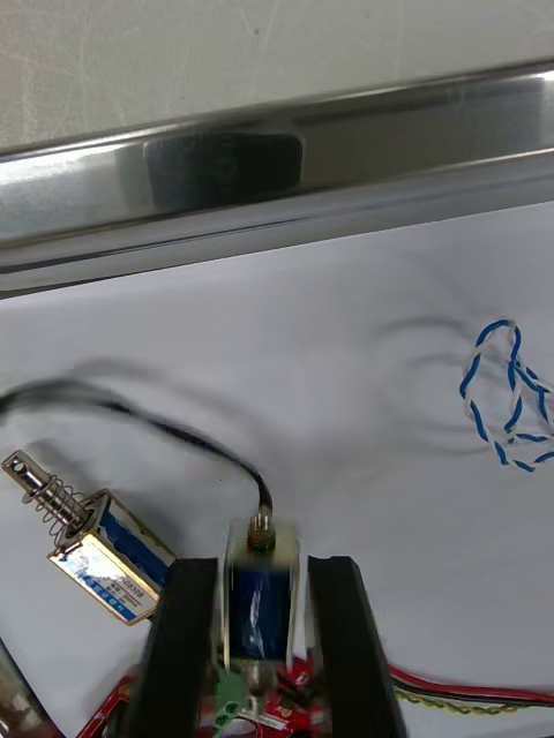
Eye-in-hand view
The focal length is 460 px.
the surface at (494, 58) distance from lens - 8.9 cm.
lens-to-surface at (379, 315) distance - 10.4 cm.
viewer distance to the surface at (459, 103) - 6.3 cm.
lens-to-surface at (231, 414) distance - 11.0 cm.
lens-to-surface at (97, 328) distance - 9.9 cm.
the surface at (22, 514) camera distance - 11.5 cm.
